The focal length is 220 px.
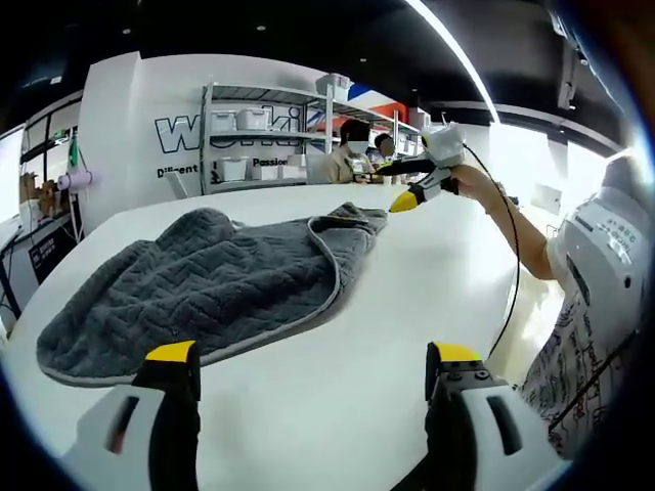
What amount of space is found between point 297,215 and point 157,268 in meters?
0.397

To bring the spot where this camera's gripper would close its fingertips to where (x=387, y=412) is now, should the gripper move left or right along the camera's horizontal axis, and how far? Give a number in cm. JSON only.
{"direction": "right", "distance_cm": 4.6}

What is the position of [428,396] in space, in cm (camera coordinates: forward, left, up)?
(7.3, -4.9, -6.9)

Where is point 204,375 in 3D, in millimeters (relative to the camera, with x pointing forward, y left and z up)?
(126, 91, -99)

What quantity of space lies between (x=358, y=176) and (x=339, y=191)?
2.334 feet

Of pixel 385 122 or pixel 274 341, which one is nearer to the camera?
pixel 274 341

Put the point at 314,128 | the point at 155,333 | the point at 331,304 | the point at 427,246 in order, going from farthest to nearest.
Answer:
the point at 314,128, the point at 427,246, the point at 331,304, the point at 155,333

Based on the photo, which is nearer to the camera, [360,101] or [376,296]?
[376,296]

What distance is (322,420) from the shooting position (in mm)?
105

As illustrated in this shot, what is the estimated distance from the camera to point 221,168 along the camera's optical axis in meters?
2.289

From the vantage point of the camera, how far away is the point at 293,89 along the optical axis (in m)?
2.188

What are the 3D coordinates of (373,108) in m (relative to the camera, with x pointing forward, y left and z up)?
(3.690, -1.038, 2.828)

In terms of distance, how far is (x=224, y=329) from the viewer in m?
0.162

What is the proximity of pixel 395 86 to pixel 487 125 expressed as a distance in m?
2.697

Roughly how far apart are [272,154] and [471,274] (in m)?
3.346

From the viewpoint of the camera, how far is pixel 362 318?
20.7 centimetres

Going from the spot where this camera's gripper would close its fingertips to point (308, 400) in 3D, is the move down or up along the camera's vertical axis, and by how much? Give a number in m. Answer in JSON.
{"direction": "down", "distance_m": 0.054}

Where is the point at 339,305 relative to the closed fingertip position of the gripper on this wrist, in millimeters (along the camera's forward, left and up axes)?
(103, -21, -12)

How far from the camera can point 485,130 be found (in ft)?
12.335

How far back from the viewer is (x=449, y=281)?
0.273m

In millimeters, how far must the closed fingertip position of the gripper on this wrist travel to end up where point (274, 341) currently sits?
69

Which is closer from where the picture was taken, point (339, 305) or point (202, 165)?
point (339, 305)

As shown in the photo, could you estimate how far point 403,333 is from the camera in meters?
0.183

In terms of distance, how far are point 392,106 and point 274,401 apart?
17.203 ft

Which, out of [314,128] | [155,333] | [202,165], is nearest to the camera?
[155,333]

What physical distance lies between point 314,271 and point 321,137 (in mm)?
2793

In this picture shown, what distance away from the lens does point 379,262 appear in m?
0.329
